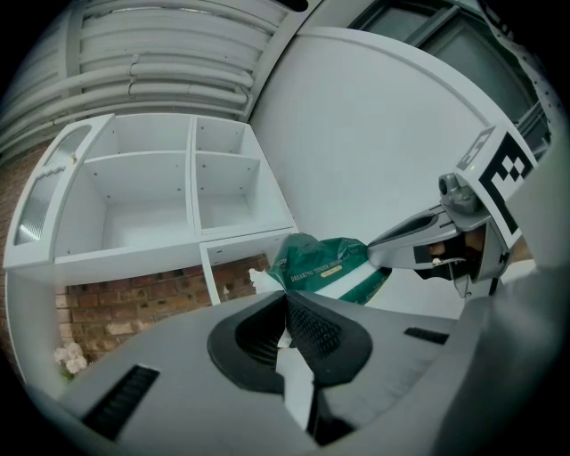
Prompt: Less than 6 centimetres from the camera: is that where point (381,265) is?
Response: no

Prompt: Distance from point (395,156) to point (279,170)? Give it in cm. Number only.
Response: 76.1

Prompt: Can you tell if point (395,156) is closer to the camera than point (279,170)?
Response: yes

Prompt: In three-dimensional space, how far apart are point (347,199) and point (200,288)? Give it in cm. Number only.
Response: 74.9

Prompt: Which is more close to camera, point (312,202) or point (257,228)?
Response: point (257,228)

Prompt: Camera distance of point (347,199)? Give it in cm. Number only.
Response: 60.0

